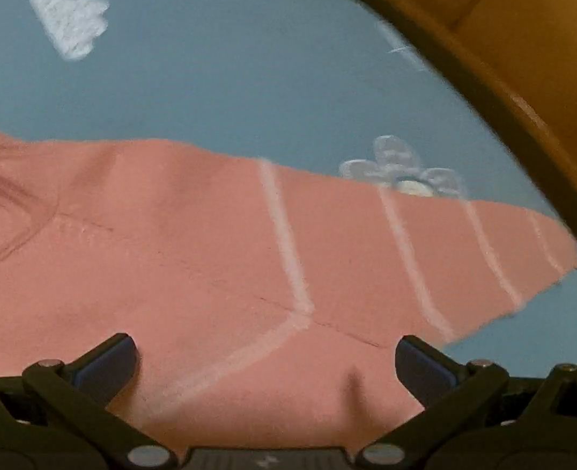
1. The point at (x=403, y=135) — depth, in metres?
I'd say 0.403 metres.
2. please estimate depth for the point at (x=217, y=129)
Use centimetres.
Depth: 28.2 centimetres.
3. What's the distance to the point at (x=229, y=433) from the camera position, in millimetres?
The depth is 161 millimetres.
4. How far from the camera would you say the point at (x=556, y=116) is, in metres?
It's 0.490 metres away.
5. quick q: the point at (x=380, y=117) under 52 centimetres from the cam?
Yes
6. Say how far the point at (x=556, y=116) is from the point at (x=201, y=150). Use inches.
approx 21.3 inches
